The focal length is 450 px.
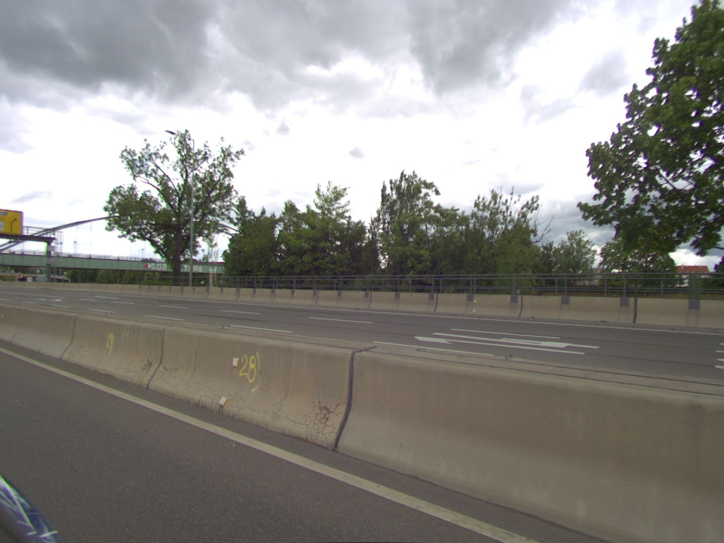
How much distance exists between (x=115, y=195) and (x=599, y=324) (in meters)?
47.9

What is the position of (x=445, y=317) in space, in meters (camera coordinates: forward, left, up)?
(16.58, -3.08, -1.67)

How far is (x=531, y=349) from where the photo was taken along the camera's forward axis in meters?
9.18

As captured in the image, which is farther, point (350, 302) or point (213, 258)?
point (213, 258)

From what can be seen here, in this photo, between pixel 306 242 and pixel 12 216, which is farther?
pixel 12 216

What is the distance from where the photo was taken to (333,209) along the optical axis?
29.1 m

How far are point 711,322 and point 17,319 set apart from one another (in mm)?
17760

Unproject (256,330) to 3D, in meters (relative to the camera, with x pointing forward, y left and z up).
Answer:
(13.23, 3.08, -1.66)

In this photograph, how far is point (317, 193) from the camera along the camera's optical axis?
97.4 ft

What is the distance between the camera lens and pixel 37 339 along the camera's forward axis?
31.7 ft

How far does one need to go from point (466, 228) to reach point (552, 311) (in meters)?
13.3

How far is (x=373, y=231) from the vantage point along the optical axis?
2816 cm

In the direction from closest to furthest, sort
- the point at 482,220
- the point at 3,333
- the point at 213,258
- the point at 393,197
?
the point at 3,333 < the point at 482,220 < the point at 393,197 < the point at 213,258

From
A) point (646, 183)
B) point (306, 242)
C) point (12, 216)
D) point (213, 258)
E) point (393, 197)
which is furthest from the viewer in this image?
point (12, 216)

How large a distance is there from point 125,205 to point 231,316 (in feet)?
103

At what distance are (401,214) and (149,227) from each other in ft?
102

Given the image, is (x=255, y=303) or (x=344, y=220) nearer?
(x=255, y=303)

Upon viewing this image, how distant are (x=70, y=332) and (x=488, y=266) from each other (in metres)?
18.7

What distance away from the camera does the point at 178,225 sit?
1771 inches

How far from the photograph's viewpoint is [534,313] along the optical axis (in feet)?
50.3

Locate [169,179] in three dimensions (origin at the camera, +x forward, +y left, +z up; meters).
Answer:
(45.74, 19.41, 9.00)

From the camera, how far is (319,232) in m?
28.2

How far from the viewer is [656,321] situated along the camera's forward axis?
12.9 metres
